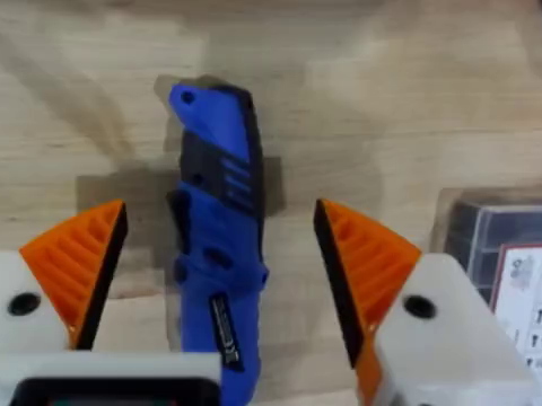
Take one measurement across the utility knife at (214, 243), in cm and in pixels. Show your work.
Physical span ≈ 4.6 cm
Opposite edges: (178, 245), (261, 242)
Apparent span = √((261 − 178)² + (245 − 242)²) = 83 px
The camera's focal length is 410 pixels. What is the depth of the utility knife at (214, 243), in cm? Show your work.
Depth = focal length × physical span ÷ apparent span = 410 × 4.6 ÷ 83 = 22.7 cm
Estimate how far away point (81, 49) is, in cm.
22.5
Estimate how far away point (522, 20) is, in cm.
25.9
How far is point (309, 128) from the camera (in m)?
0.254
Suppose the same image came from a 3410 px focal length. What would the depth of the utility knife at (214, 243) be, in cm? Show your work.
Depth = focal length × physical span ÷ apparent span = 3410 × 4.6 ÷ 83 = 189.0 cm
